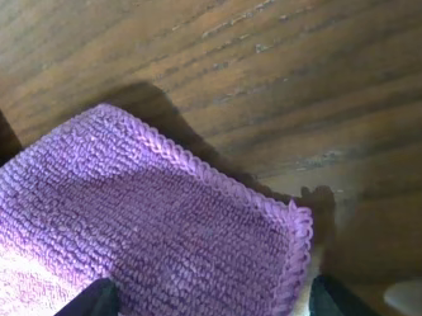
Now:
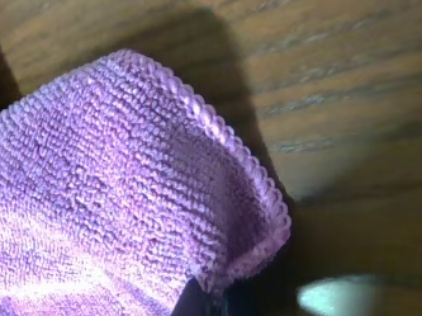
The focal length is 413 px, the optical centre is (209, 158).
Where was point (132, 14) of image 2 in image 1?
[115, 73]
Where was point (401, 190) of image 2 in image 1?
[328, 206]
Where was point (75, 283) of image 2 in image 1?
hidden
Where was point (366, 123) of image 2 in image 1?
[299, 155]
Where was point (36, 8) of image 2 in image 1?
[36, 68]
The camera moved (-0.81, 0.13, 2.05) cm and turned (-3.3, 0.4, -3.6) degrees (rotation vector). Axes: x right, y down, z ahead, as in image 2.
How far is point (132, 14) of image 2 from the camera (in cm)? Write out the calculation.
In image 1: (115, 73)
Lens distortion: small
Corrected for the turn = (115, 73) rotated by (3.3, -0.4, 3.6) degrees = (117, 42)
Shift in y = 42 - 14 = 28 px
Pixels from centre = 42 - 158 = -116 px
Depth = (focal length * move down - pixels from centre * move ahead) / shift = (413 * 0.13 - (-116) * 2.05) / 28 = (53.69 - (-237.8)) / 28 = 291.49 / 28 = 10.4 cm
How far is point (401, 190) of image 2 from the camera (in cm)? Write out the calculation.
In image 1: (328, 206)
Lens distortion: small
Corrected for the turn = (328, 206) rotated by (3.3, -0.4, 3.6) degrees = (322, 189)
Shift in x = 322 - 401 = -79 px
Pixels from centre = 322 - 209 = 113 px
Depth = (focal length * move right - pixels from centre * move ahead) / shift = (413 * (-0.81) - 113 * 2.05) / (-79) = (-334.53 - 231.65) / (-79) = -566.18 / (-79) = 7.2 cm
